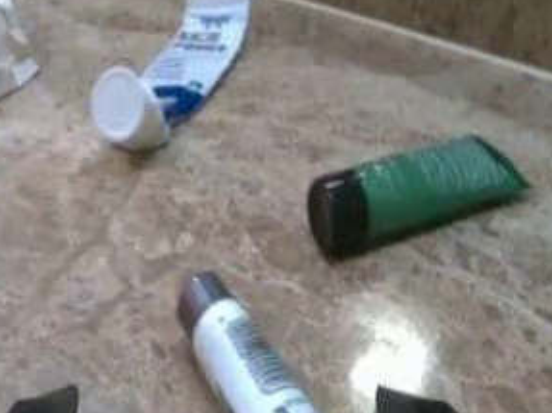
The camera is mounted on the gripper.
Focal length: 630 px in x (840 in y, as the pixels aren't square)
Can you tell how far the tiny dark-green-capped tube is from the camera? Give it in mm.
about 261mm

How much does the tiny dark-green-capped tube measure along its longest side? Give it in mm.
about 95mm

